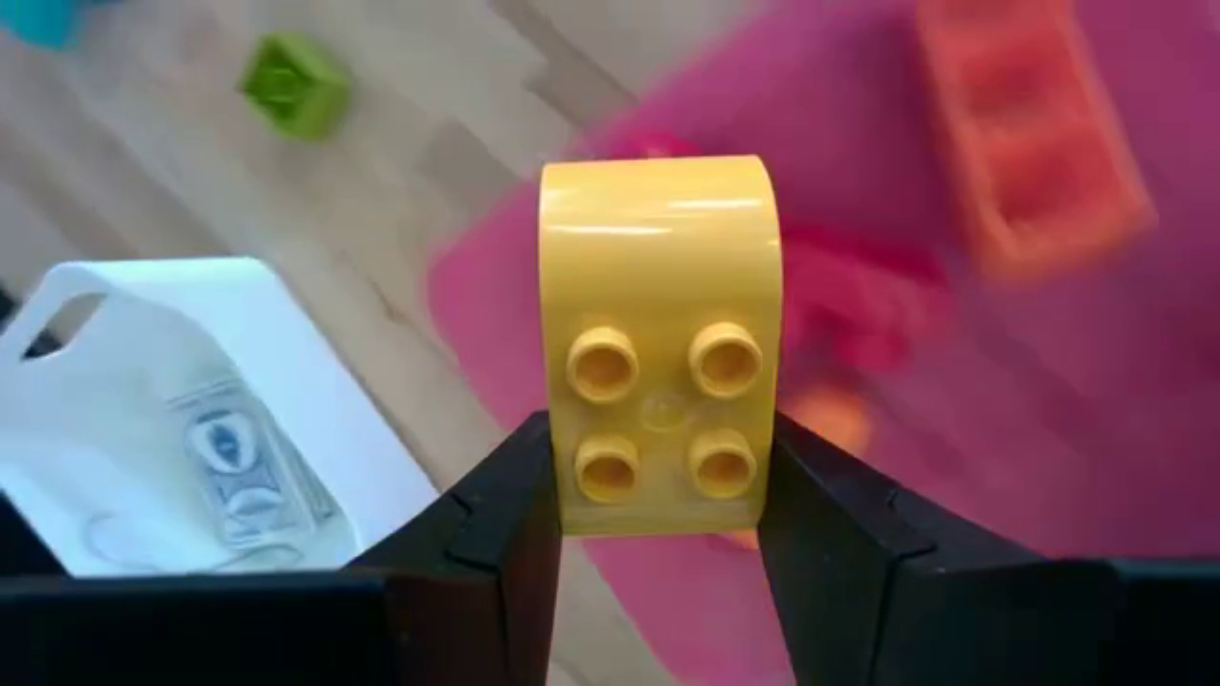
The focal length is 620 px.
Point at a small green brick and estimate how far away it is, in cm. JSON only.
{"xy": [294, 82], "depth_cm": 25.1}
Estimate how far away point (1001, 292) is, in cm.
21.6
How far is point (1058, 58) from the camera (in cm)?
16.3
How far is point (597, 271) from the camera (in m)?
0.08
